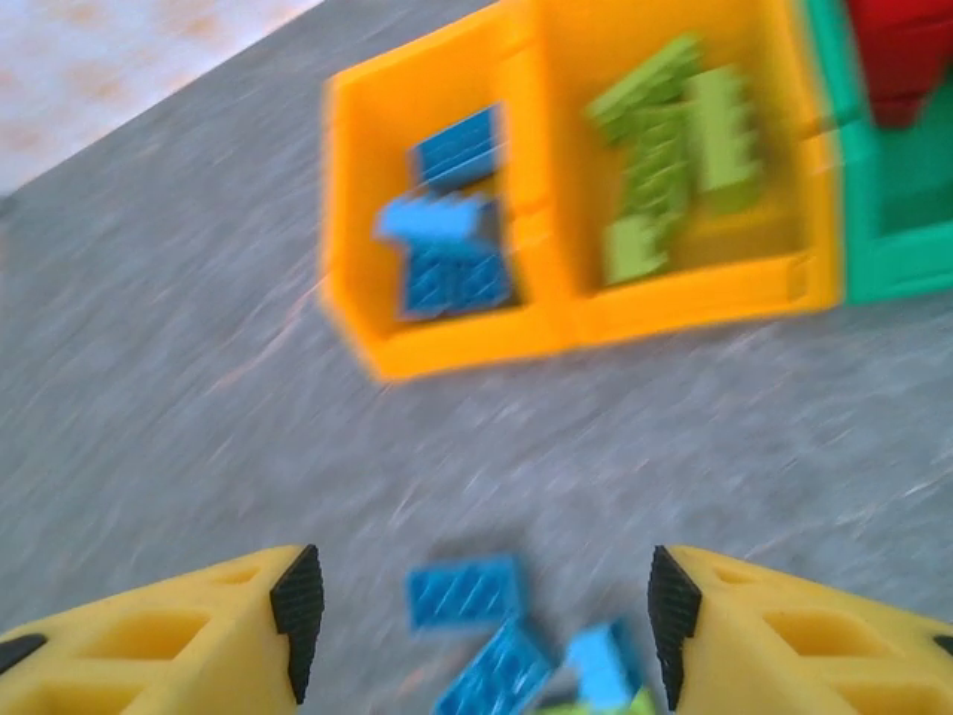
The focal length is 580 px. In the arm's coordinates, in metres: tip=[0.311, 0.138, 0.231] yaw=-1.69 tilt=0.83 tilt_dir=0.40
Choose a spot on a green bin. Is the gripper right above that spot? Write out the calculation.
Green bin: pixel (895, 261)
Where the gripper would land: (699, 519)
Error right in the image ≈ 0.089 m
Error up in the image ≈ 0.101 m
Image right, in the arm's axes = (cos(yaw), sin(yaw)) = (cos(-1.69), sin(-1.69)) = (-0.119, -0.993)
Image up, in the arm's axes = (-sin(yaw), cos(yaw)) = (0.993, -0.119)
Move = error right × image right + error up × image up = 0.089 × (-0.119, -0.993) + 0.101 × (0.993, -0.119) = (0.090, -0.100) m
Goal = tip + move = (0.311, 0.138) + (0.090, -0.100) = (0.401, 0.038) m
Length of the move = √(0.090² + (-0.100)²) = 0.135 m
Lined up (within 0.02 m)? 0.135 ≥ 0.02, so no
